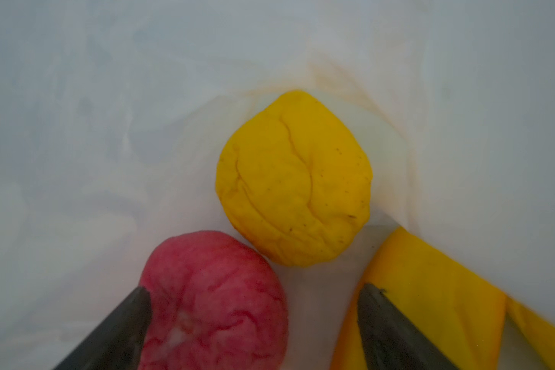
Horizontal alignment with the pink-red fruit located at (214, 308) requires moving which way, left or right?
Left.
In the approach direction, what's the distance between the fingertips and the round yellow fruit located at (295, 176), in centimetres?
2.8 cm.
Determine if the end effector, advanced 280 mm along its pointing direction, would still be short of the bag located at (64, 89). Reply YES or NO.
NO.
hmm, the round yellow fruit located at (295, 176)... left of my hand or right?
Right.
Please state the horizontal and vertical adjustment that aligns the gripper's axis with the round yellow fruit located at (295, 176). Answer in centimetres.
Right by 1.9 cm and up by 3.2 cm.
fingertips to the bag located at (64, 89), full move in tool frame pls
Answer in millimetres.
Left by 174 mm, up by 30 mm and forward by 180 mm.
